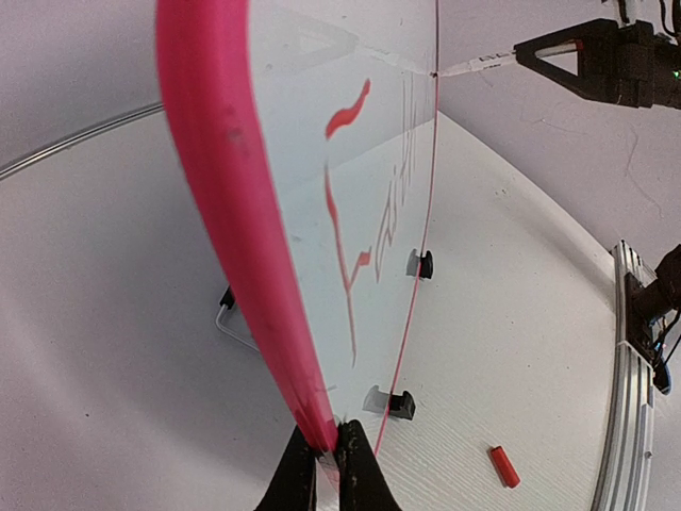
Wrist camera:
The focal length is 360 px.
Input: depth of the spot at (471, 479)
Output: roughly 0.248 m
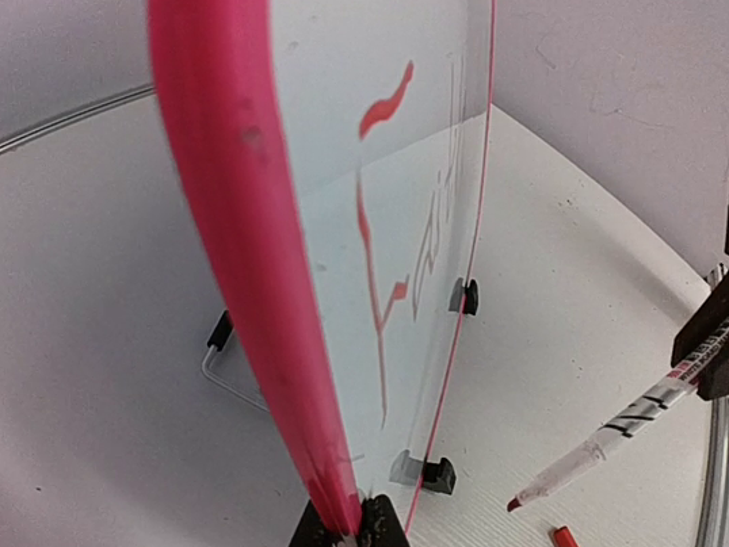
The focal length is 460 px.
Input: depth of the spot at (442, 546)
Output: roughly 0.250 m
